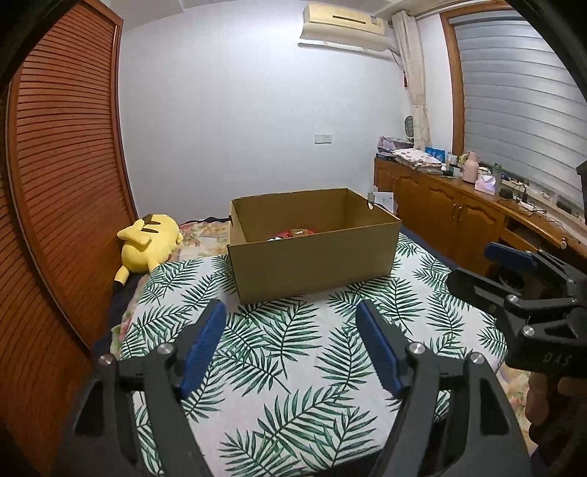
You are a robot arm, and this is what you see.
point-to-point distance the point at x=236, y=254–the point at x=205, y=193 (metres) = 1.88
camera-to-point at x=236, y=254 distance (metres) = 0.33
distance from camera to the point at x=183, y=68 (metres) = 1.36
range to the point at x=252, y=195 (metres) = 2.12
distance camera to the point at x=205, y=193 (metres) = 1.99
